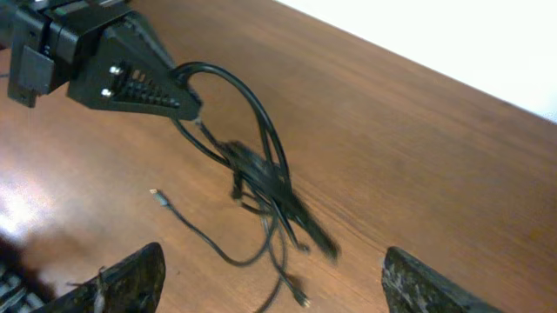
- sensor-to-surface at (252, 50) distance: 0.62 m
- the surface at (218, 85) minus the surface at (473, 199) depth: 0.10 m
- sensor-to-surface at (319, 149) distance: 0.51 m
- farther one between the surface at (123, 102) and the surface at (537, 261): the surface at (537, 261)
